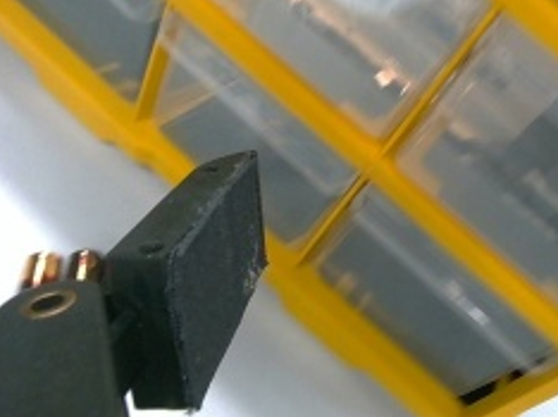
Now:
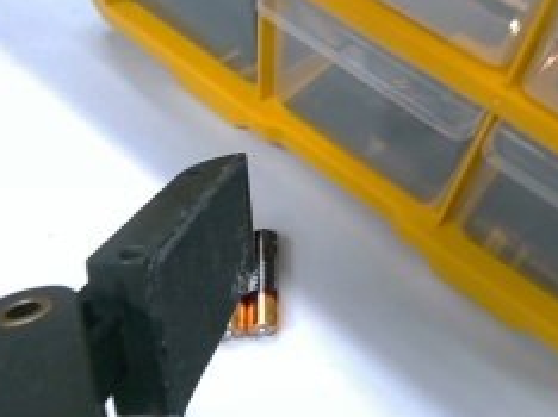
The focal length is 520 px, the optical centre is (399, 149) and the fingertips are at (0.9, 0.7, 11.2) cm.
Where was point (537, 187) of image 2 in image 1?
[391, 245]
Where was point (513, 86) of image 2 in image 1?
[387, 158]
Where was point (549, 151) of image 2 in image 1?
[407, 216]
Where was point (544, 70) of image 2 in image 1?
[415, 148]
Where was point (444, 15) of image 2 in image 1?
[337, 84]
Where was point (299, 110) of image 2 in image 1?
[174, 136]
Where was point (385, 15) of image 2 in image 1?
[283, 71]
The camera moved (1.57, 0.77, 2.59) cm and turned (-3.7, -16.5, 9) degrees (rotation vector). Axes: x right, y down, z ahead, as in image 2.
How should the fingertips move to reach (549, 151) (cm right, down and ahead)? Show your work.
Same point in image 1: (407, 216)
Lens distortion: small
Corrected for the turn = (407, 216) rotated by (3.7, 16.5, -9) degrees = (569, 170)
Disparity in x = 569 − 549 = 20 px
Pixels from centre = 569 − 399 = 170 px
Depth = (focal length × move right − pixels from centre × move ahead) ÷ disparity = (520 × 1.57 − 170 × 2.59) ÷ 20 = (816.4 − 440.3) ÷ 20 = 376.1 ÷ 20 = 18.8 cm
Right of the camera = (x − centre x) × depth ÷ focal length = (549 − 399) × 18.8 ÷ 520 = 5.4 cm
Down from the camera = (y − centre y) × depth ÷ focal length = (151 − 149) × 18.8 ÷ 520 = 0.1 cm
From the fingertips = (right, down, depth) − fingertips = (5.4, 0.1, 18.8) − (0.9, 0.7, 11.2) = (4.5, -0.6, 7.6) cm
Between the fingers? no
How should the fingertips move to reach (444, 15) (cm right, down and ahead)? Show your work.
Same point in image 1: (337, 84)
Lens distortion: small
Corrected for the turn = (337, 84) rotated by (3.7, 16.5, -9) degrees = (475, 48)
Disparity in y = 48 − 15 = 33 px
Pixels from centre = 48 − 149 = -101 px
Depth = (focal length × move down − pixels from centre × move ahead) ÷ disparity = (520 × 0.77 − (-101) × 2.59) ÷ 33 = (400.4 − (-261.59)) ÷ 33 = 661.99 ÷ 33 = 20.1 cm
Right of the camera = (x − centre x) × depth ÷ focal length = (444 − 399) × 20.1 ÷ 520 = 1.7 cm
Down from the camera = (y − centre y) × depth ÷ focal length = (15 − 149) × 20.1 ÷ 520 = -5.2 cm
From the fingertips = (right, down, depth) − fingertips = (1.7, -5.2, 20.1) − (0.9, 0.7, 11.2) = (0.8, -5.9, 8.9) cm
Between the fingers? no
